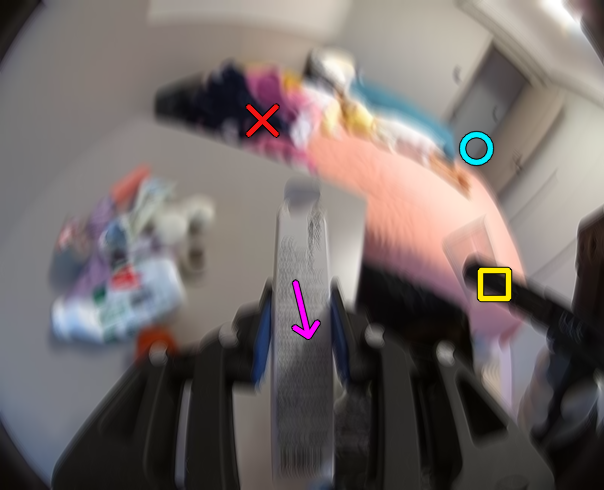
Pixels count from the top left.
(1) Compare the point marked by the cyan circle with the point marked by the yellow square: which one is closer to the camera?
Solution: The point marked by the yellow square
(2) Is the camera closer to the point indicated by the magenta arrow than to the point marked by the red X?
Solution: Yes
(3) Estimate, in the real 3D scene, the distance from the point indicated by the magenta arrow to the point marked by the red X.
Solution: 493 mm
